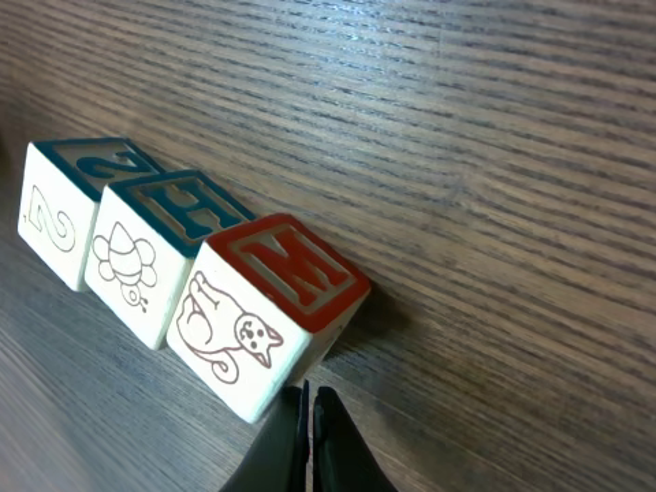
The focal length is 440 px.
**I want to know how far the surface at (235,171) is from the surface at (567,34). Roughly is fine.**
~0.08 metres

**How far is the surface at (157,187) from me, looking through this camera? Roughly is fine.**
~0.11 metres

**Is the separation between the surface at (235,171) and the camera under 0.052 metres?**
nope

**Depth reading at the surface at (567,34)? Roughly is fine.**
~0.08 metres

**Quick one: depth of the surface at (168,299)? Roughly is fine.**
~0.09 metres

